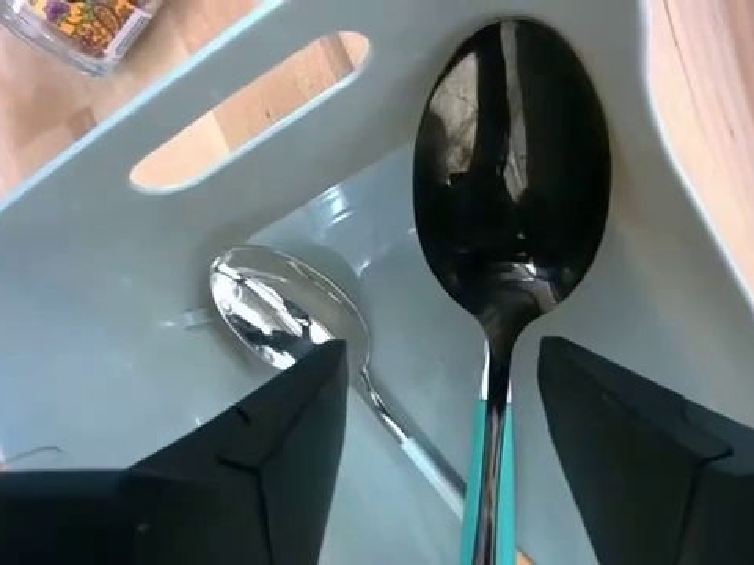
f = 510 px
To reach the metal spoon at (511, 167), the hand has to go right.
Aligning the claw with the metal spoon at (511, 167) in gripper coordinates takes 11 mm right and 40 mm up.
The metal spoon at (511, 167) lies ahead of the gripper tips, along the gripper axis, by 14 mm.
